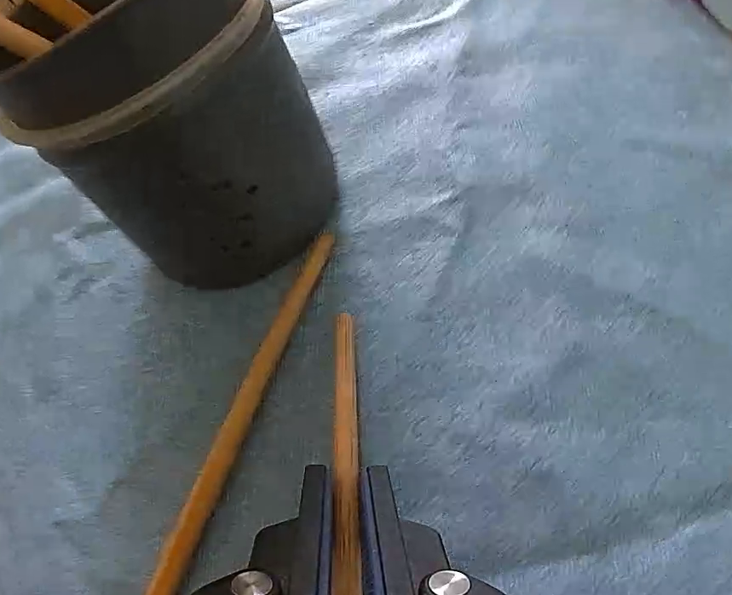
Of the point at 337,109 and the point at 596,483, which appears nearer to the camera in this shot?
the point at 596,483

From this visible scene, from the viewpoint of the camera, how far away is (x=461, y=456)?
0.480 feet

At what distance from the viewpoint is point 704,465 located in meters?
0.127

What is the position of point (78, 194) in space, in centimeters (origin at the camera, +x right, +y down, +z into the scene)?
(-15.2, -5.8, 24.7)

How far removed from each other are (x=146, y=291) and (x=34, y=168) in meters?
0.160

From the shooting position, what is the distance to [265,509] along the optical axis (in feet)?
0.492

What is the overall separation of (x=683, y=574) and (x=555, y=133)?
16.7 centimetres

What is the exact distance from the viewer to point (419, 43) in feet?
0.797

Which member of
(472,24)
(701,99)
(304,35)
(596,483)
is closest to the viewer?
(596,483)

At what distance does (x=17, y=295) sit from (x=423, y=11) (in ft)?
0.859

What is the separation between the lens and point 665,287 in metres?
0.157

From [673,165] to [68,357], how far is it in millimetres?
262

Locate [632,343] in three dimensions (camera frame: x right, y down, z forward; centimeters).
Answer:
(8.5, 1.3, 15.1)

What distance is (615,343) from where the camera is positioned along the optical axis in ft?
0.499

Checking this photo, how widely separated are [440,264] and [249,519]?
0.346 ft

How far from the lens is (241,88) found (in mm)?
125

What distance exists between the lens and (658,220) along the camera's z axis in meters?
0.169

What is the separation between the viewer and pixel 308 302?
0.595ft

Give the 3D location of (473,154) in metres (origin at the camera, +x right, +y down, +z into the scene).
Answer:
(0.043, -0.057, 0.200)

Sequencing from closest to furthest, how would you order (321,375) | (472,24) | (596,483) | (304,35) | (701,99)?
(596,483) → (321,375) → (701,99) → (472,24) → (304,35)

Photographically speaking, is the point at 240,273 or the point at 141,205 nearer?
the point at 141,205

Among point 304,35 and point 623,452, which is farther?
point 304,35

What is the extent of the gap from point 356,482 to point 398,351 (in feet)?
0.178
